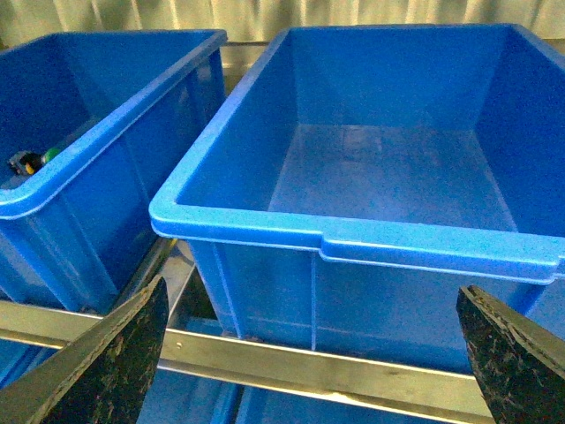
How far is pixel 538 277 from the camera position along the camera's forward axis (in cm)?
17.3

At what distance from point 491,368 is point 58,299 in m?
0.353

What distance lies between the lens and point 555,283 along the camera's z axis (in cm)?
19.2

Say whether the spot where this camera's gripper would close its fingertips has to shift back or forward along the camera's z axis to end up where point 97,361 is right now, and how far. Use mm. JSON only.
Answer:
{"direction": "back", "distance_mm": 32}

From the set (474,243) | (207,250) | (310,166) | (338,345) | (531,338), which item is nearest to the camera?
(531,338)

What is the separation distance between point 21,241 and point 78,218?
4.6cm

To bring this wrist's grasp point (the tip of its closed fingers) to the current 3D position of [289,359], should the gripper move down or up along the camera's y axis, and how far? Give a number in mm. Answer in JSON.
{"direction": "down", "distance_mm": 102}

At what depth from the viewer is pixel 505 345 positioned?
80mm

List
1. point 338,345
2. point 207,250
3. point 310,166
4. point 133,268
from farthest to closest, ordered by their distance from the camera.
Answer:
point 310,166
point 133,268
point 338,345
point 207,250

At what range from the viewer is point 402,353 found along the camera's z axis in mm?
296

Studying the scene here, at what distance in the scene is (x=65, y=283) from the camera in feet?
1.042

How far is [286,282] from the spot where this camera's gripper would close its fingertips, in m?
0.151

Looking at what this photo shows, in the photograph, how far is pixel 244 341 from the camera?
0.310 meters

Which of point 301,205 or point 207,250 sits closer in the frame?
point 207,250

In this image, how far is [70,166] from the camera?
0.281m

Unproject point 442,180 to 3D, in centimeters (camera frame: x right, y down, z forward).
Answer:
(23.9, -5.4, 52.2)

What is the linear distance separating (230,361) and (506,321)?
285 mm

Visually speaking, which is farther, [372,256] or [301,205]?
[301,205]

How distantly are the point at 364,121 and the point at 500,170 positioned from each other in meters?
0.246

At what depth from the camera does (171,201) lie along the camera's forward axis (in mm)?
226

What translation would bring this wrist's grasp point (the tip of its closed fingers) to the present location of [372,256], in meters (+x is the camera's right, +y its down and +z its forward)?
(0.039, -0.001, 0.085)

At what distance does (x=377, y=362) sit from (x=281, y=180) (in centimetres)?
32.6

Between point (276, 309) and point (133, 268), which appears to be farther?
point (133, 268)

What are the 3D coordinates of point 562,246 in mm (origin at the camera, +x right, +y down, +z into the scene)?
(139, 15, 172)

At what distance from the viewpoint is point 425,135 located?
0.622 metres

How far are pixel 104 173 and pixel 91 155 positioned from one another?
0.031 meters

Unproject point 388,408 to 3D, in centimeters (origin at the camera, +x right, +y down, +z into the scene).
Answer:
(9.1, 16.5, 29.9)
